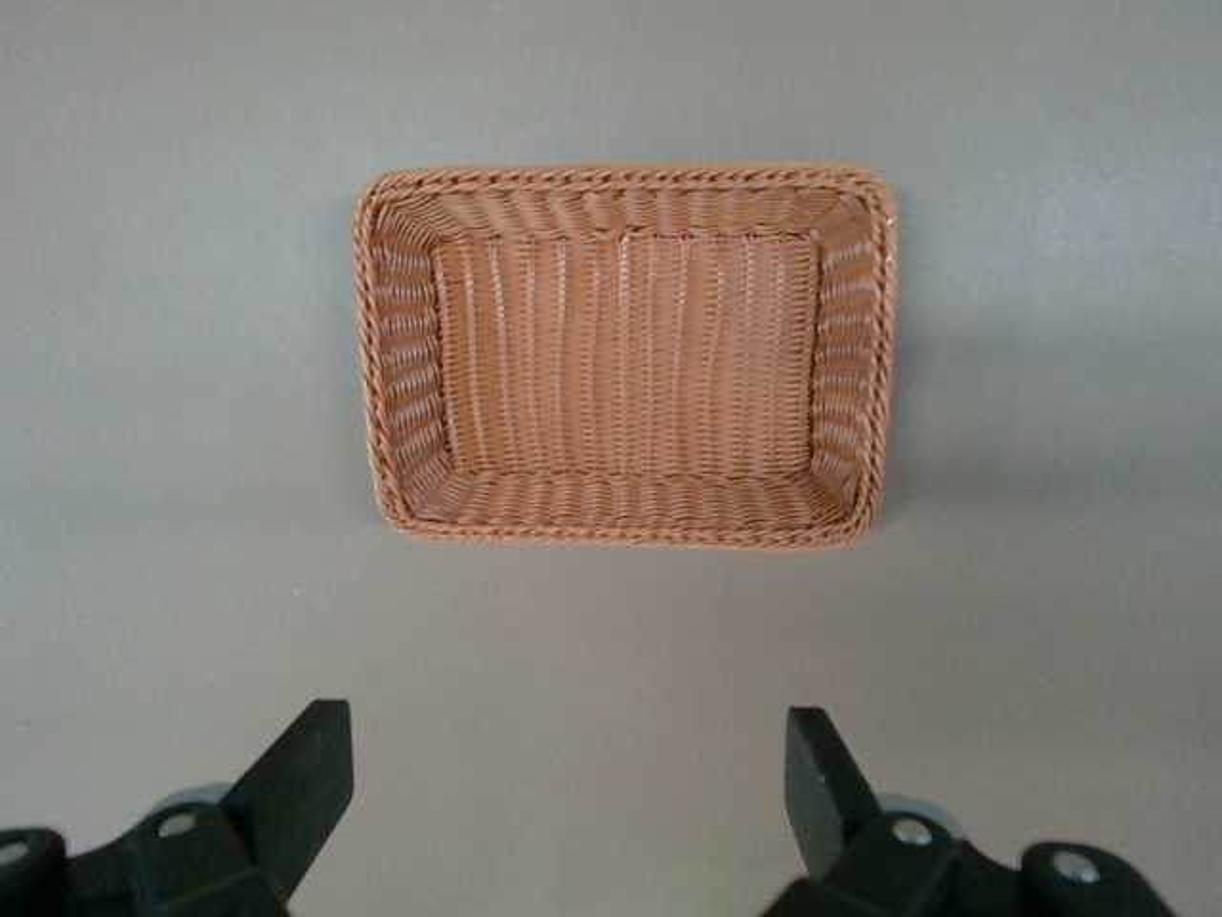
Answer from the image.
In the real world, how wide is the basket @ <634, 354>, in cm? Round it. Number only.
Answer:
24
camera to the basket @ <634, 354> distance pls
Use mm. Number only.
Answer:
534
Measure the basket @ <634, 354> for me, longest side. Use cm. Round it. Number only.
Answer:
34
